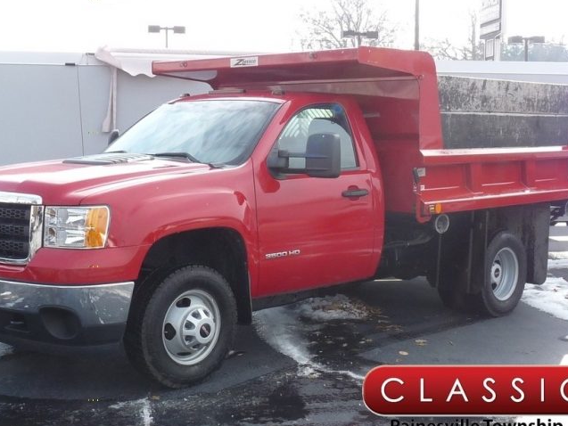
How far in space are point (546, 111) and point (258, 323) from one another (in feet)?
12.6

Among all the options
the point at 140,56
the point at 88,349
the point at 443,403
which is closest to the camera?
the point at 443,403

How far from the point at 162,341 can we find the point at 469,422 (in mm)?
2015

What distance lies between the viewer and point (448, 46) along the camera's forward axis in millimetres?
31024

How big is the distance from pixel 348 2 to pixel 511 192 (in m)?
18.2

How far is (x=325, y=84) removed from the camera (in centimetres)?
721

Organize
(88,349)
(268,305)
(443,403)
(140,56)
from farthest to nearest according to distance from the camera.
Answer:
(140,56)
(268,305)
(88,349)
(443,403)

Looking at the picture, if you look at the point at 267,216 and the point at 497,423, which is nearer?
the point at 497,423

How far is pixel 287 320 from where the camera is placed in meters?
7.68

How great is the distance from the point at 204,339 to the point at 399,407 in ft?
5.49

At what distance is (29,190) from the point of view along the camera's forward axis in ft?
16.6

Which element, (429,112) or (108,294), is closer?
(108,294)

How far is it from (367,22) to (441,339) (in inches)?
819

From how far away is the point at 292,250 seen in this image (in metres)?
5.98

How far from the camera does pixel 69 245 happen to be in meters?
4.93

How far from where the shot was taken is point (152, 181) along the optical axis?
522 centimetres

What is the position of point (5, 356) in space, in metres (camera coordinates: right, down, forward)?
(-2.18, 1.12, 6.20)

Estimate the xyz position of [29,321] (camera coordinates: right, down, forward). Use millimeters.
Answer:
(-1591, 678, 4960)

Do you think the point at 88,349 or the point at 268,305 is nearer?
the point at 88,349

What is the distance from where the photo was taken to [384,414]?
14.2ft

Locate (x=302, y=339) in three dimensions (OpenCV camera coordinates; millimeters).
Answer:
(163, 1110, 6967)

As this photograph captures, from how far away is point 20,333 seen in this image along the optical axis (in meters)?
5.06

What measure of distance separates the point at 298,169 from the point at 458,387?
228 centimetres
